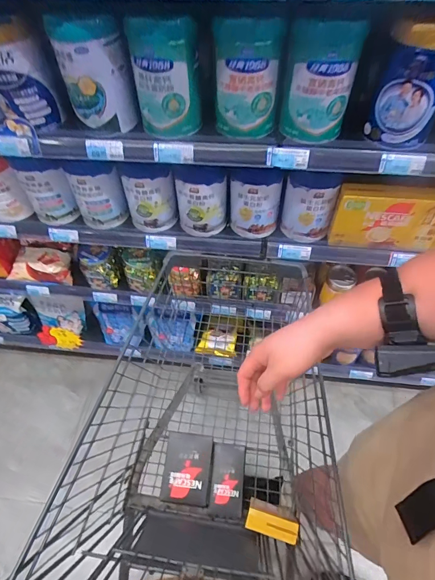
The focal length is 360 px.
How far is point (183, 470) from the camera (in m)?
0.85
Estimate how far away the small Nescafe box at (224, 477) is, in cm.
87.8
